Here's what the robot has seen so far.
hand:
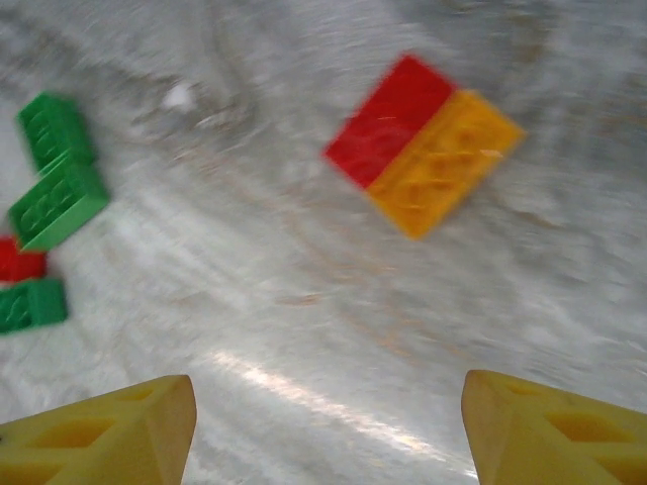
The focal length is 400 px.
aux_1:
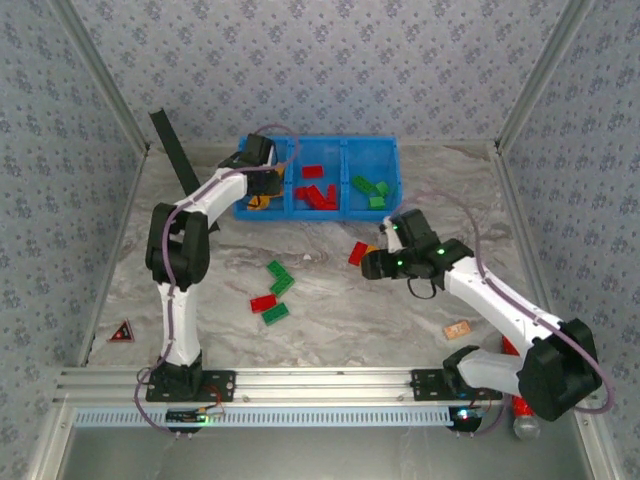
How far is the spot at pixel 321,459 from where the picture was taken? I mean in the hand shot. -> The range from the camera to the spot at pixel 321,459 is 210 mm.
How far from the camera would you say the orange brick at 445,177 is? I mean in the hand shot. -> Along the camera's viewing axis, the orange brick at 445,177 is 176 mm out.
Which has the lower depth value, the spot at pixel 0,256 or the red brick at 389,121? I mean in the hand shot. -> Looking at the spot at pixel 0,256 and the red brick at 389,121, the camera sits closer to the red brick at 389,121.
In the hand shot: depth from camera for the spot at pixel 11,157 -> The z-distance from the camera to the spot at pixel 11,157 is 296 mm.
